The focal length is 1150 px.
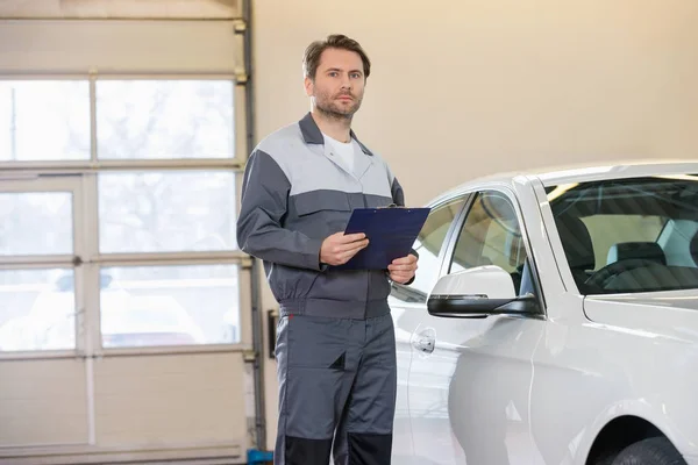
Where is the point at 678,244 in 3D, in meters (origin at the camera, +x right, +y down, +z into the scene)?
(0.97, 0.04, 3.37)

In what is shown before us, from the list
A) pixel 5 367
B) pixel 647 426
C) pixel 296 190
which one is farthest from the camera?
pixel 5 367

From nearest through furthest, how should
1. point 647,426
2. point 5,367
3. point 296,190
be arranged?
point 647,426 → point 296,190 → point 5,367

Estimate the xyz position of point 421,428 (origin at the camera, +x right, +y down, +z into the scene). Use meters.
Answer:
(0.24, 0.64, 3.77)

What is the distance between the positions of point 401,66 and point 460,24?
0.51 metres

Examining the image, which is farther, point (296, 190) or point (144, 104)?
point (144, 104)

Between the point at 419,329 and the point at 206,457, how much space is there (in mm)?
4246

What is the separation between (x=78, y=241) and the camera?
25.8ft

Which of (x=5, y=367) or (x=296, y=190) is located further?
(x=5, y=367)

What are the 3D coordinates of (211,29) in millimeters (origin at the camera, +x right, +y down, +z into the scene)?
(-952, -1402, 7914)

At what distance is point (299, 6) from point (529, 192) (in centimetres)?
465

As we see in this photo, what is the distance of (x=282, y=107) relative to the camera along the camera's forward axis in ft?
25.5

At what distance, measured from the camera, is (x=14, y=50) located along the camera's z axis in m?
7.80

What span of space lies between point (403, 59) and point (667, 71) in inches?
74.6

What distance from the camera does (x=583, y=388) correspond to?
274 cm

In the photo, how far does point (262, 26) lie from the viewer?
7.81 metres

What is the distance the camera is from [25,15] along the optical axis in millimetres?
7793

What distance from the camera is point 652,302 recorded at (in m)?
2.82

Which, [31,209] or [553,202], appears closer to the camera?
[553,202]

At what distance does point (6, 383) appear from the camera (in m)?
7.76

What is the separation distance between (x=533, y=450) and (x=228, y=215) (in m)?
5.20

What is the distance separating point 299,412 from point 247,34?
514cm

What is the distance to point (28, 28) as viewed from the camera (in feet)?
25.6
